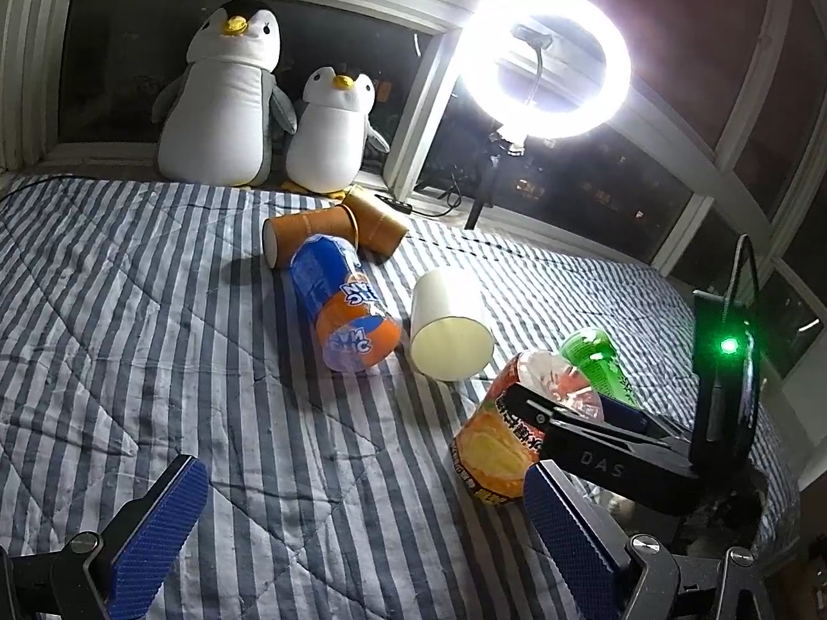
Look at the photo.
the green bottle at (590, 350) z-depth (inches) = 14.6
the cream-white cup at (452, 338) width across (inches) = 2.6
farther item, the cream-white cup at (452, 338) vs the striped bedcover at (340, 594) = cream-white cup
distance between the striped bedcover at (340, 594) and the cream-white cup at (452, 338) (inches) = 8.4
